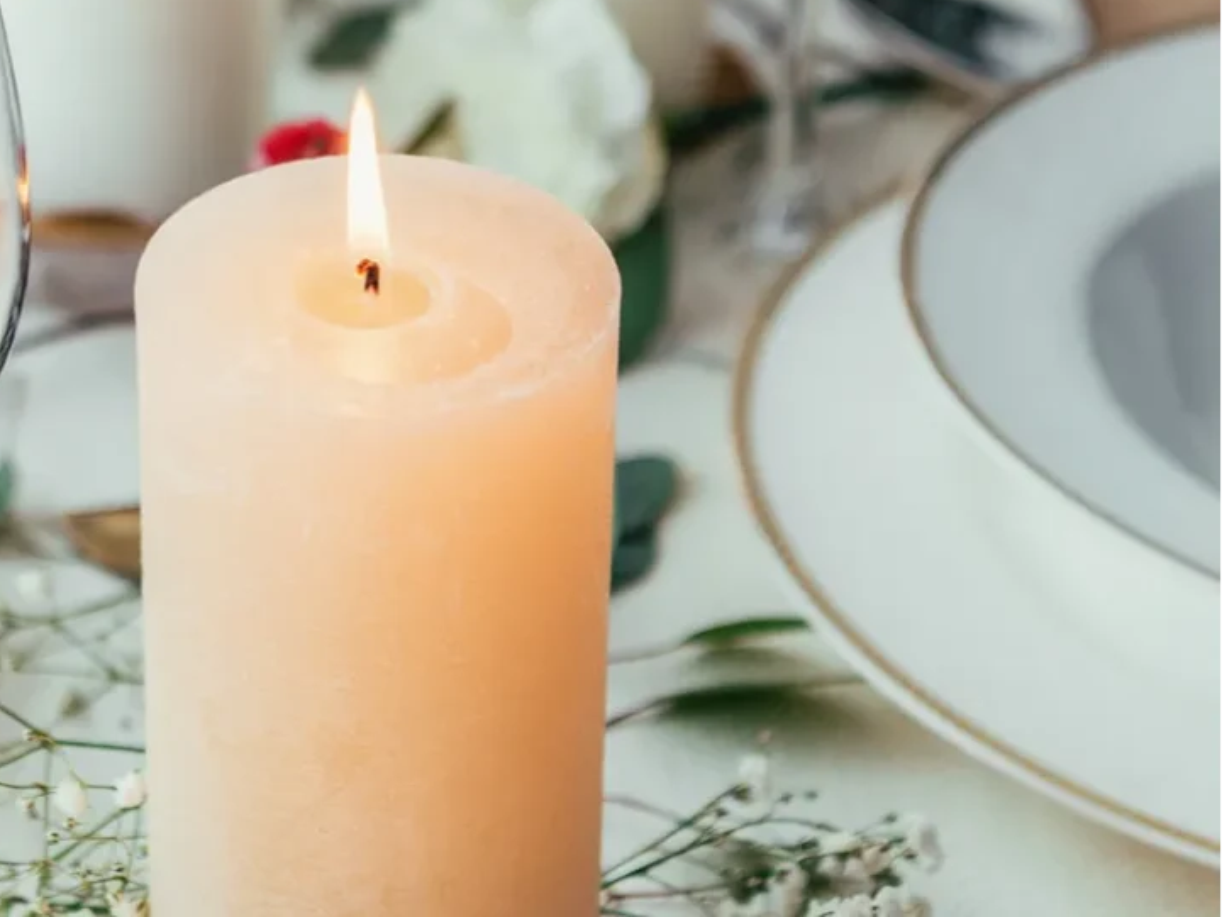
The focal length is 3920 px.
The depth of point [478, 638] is 54.2 cm.
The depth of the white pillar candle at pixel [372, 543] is 53.6 cm.
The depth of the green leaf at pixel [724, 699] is 66.2 cm.
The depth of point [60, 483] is 72.6 cm.
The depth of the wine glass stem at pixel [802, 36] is 80.6 cm.
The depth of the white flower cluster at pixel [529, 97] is 75.2 cm.
